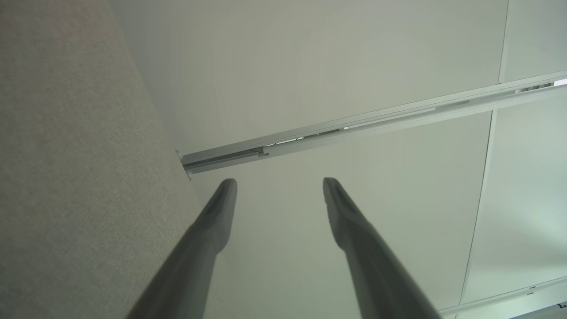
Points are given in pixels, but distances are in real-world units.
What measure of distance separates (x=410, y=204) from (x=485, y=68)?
478 mm

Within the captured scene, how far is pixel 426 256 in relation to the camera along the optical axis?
0.892 metres

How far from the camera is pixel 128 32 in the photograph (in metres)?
0.521

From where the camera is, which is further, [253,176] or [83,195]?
[253,176]

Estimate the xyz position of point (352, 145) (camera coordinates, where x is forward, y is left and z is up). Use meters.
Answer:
(0.694, -0.216, 0.074)

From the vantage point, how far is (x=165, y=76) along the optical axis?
571mm

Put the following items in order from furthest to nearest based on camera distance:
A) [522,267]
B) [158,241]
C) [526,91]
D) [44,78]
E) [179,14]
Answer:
[522,267] > [526,91] > [179,14] > [158,241] > [44,78]

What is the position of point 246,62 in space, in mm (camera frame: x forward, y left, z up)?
(572, 101, 279)

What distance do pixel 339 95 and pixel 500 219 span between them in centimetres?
84.4

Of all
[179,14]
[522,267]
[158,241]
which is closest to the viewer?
[158,241]

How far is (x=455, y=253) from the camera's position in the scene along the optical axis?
35.33 inches

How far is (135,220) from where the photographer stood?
224mm

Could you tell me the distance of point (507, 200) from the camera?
0.801 metres

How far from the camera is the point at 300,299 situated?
950 mm

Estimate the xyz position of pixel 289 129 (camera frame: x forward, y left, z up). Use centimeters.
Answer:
(65.3, -1.4, 11.6)

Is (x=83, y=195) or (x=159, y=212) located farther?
(x=159, y=212)

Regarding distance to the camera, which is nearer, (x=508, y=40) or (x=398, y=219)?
(x=508, y=40)

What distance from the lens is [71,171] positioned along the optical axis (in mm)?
165

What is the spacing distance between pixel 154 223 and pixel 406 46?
703 mm

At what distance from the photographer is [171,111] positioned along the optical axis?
608 millimetres

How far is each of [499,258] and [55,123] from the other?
4.680ft

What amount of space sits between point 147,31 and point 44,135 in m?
0.520

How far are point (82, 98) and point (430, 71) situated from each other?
2.499 ft
